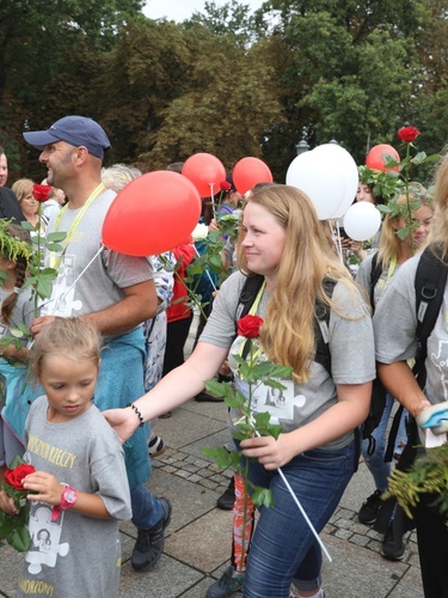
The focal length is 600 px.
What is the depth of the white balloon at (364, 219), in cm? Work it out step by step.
Endpoints: (361, 201), (361, 242)
Actual size ≈ 28.2 cm
Size in pixels = 242 - 201 = 41 px
Distance from the camera = focal length * actual size / size in pixels = 600 * 28.2 / 41 = 412.7 cm
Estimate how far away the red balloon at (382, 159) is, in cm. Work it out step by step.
Endpoints: (365, 159), (400, 159)
Actual size ≈ 32.7 cm
Size in pixels = 400 - 365 = 35 px
Distance from the camera = focal length * actual size / size in pixels = 600 * 32.7 / 35 = 560.6 cm
